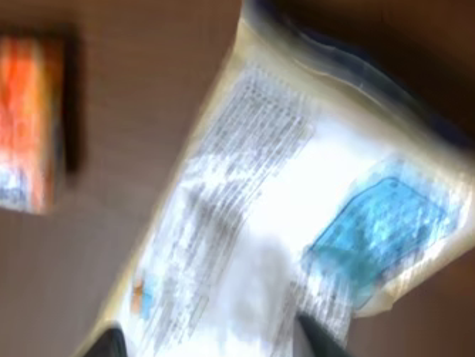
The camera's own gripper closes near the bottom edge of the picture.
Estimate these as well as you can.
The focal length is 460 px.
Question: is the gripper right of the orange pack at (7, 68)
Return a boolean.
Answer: true

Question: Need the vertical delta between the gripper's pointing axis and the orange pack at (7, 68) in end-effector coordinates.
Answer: 1.3 in up relative to the gripper axis.

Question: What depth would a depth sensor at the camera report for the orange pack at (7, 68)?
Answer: About 8.3 in from the camera.

